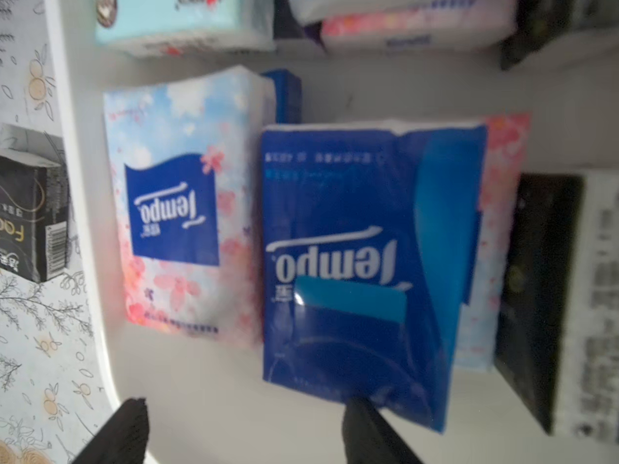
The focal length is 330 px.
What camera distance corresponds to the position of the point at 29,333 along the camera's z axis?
0.197m

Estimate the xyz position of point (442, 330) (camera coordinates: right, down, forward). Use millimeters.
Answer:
(29, 21, 84)

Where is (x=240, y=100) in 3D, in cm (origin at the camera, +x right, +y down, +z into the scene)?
(-1.8, -3.2, 8.3)

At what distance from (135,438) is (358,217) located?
78 mm

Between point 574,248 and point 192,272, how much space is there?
0.309 ft

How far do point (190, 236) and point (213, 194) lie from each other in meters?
0.014

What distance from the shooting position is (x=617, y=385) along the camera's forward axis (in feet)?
0.311

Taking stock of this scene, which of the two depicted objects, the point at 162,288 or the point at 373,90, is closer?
the point at 162,288

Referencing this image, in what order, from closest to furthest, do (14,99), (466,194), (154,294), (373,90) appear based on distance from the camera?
(466,194) → (154,294) → (373,90) → (14,99)

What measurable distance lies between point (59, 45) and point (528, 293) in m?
0.147

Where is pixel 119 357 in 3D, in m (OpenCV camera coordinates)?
(-0.066, 0.041, 0.105)

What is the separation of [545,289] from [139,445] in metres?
0.112

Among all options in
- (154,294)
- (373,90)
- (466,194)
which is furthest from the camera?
(373,90)

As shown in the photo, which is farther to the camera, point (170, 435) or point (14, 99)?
point (14, 99)

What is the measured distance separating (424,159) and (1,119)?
0.754ft

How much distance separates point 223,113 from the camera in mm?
82

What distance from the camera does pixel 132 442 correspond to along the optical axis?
77mm

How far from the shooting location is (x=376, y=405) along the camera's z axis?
0.302 ft

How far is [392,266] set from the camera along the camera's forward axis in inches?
3.28

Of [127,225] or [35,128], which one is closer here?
[127,225]

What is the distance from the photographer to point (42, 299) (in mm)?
188

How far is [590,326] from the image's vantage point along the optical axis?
9.3 cm

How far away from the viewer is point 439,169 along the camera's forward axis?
7.7 cm
